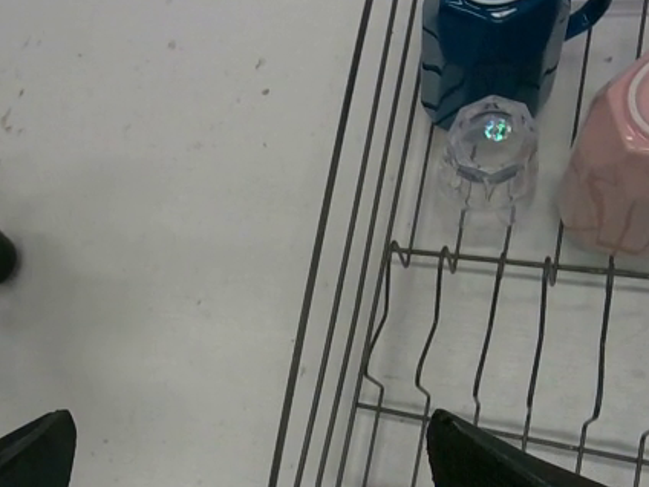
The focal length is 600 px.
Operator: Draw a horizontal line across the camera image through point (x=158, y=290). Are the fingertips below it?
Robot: Yes.
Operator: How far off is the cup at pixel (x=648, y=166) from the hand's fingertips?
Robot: 24cm, roughly.
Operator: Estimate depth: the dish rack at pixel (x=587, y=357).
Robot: I'd estimate 38cm.
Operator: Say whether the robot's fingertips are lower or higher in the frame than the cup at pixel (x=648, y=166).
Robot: The robot's fingertips are lower in the frame.
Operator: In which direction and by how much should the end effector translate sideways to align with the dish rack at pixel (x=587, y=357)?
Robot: Estimate: 22cm to the right.
